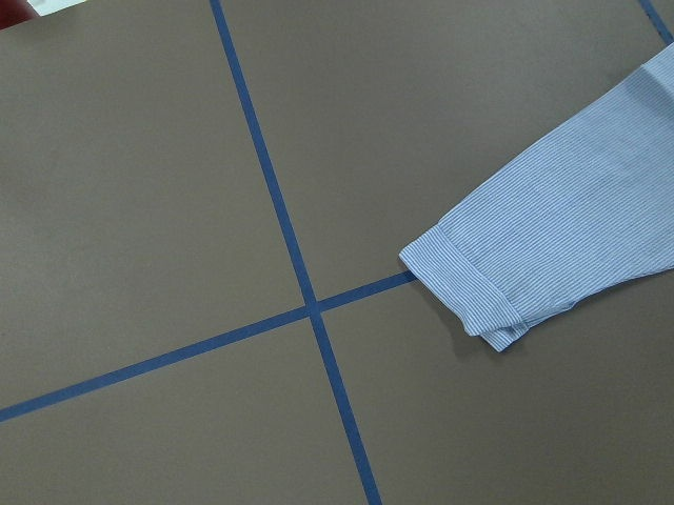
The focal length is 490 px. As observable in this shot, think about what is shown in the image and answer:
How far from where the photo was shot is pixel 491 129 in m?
0.442

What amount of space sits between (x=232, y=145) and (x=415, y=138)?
167 mm

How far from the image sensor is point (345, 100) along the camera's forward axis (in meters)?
0.457

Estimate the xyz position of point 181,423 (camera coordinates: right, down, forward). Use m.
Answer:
(-0.124, 0.134, 0.390)

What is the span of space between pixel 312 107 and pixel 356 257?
5.89 inches

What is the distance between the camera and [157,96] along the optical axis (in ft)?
1.535

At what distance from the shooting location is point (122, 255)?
42.8cm

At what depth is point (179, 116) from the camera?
1.512 feet

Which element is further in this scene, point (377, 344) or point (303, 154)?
point (303, 154)

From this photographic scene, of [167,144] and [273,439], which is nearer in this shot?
[273,439]

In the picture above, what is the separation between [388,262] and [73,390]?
280mm

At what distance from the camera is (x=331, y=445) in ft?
1.246

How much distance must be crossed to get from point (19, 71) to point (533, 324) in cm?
53.8

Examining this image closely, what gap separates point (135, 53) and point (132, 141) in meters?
0.097

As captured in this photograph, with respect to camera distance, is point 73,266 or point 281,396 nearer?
point 281,396

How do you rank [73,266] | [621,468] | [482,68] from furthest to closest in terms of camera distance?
[482,68], [73,266], [621,468]

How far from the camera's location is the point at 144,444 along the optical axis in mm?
387

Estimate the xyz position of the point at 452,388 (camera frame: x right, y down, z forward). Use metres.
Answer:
(0.090, 0.105, 0.386)

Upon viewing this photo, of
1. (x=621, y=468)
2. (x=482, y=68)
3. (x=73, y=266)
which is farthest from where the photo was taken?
(x=482, y=68)

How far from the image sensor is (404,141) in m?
0.443

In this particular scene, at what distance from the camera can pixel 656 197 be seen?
41.5 cm

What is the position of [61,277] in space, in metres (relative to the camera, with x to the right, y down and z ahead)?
(-0.240, 0.019, 0.425)

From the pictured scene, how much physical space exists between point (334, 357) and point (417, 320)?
7.4 centimetres
